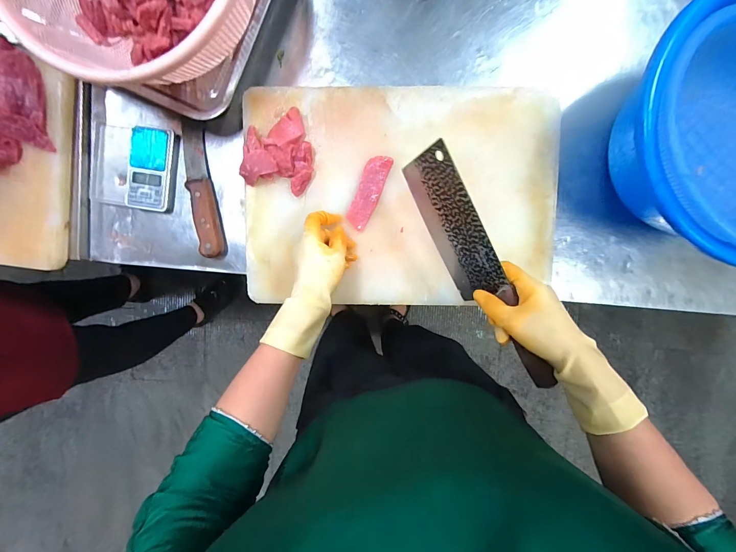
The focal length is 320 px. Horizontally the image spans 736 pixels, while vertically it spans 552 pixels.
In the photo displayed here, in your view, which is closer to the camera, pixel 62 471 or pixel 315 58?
pixel 315 58

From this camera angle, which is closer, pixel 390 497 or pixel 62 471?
pixel 390 497

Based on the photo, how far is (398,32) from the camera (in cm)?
45.1

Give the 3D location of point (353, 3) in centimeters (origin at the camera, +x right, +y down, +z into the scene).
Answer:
(-2.1, -38.4, 44.8)

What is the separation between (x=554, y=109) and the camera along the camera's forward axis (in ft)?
1.46

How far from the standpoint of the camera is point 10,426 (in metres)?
1.36

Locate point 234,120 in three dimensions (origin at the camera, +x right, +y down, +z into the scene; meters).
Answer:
(-0.204, -0.238, 0.487)

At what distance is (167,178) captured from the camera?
0.47 m

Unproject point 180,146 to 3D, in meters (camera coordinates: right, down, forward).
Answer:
(-0.281, -0.194, 0.477)

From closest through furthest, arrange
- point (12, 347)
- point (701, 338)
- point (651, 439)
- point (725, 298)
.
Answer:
point (651, 439)
point (725, 298)
point (12, 347)
point (701, 338)

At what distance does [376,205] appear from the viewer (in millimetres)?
460

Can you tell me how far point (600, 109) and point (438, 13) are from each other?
10.39 inches

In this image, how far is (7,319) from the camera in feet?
1.92

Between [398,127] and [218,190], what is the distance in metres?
0.29

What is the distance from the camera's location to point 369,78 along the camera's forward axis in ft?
1.53

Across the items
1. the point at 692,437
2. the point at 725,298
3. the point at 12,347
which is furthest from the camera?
the point at 692,437

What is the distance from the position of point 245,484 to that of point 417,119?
0.47 meters

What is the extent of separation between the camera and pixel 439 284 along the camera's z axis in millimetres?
470

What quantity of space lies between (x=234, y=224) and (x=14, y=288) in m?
0.49

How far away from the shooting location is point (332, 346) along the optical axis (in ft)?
2.18

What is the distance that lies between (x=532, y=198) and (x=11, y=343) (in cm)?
93.7

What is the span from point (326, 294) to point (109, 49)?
478 mm
